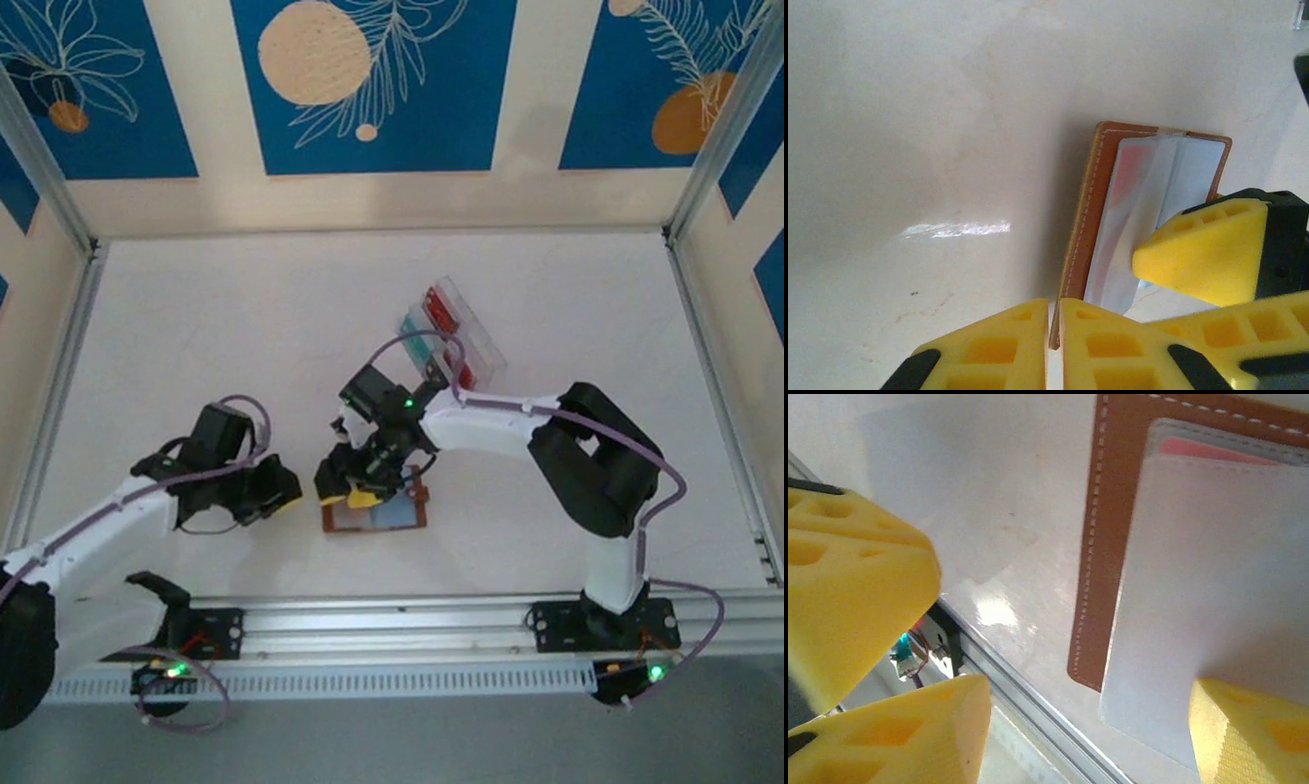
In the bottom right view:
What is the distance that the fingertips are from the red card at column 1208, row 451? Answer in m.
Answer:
0.062 m
